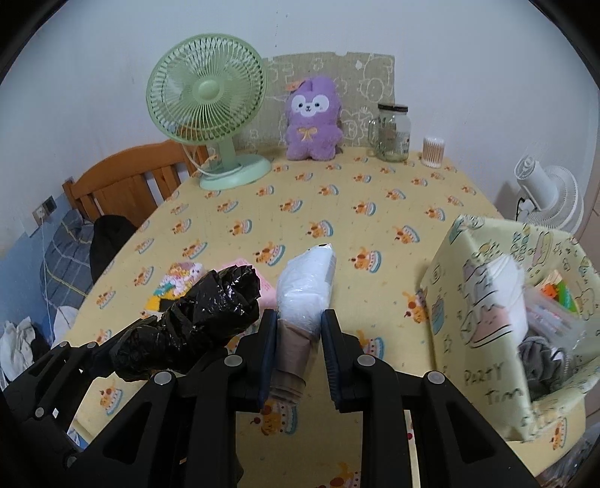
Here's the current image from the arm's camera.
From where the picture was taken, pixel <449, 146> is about 51.9 cm away.
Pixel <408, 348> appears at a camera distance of 17.8 cm.
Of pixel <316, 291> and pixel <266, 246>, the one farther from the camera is pixel <266, 246>.
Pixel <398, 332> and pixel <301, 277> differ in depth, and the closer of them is pixel <301, 277>.
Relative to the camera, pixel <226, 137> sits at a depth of 38.4 cm.
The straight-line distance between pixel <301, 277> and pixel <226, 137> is 37.5 cm.
